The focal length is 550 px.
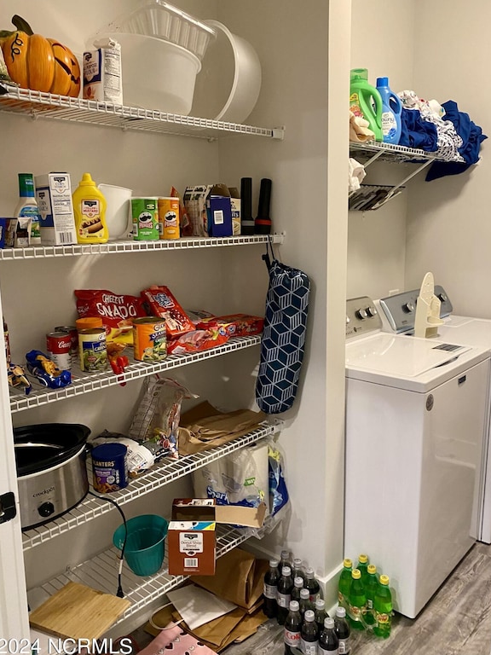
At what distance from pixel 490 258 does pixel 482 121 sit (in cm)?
75

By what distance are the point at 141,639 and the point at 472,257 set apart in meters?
2.50

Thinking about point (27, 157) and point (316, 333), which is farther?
point (316, 333)

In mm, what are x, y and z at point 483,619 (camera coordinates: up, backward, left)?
(-1115, -2103, -910)

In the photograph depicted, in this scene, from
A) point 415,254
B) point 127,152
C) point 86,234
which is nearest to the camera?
point 86,234

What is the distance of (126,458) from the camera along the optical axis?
5.74 feet

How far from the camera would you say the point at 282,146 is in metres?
2.00

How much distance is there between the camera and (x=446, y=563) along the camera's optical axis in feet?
7.48

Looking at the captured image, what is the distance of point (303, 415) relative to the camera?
83.2 inches

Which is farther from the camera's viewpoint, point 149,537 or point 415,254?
point 415,254

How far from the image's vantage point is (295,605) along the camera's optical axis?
193cm

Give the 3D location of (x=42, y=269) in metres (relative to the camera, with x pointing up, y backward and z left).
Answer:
(0.18, -1.69, 0.63)

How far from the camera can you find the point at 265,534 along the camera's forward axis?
2289 millimetres

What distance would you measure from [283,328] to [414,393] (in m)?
0.52

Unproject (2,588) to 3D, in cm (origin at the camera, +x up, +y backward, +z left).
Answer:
(-53, -113, 49)

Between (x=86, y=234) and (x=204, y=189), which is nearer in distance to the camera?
(x=86, y=234)

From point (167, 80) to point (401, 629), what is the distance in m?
2.10

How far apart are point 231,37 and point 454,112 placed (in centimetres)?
148

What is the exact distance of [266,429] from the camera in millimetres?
2127

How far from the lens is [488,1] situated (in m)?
2.81

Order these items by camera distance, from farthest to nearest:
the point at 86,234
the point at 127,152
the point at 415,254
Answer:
the point at 415,254
the point at 127,152
the point at 86,234

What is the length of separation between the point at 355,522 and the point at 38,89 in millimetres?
1876

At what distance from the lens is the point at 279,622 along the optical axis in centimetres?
210
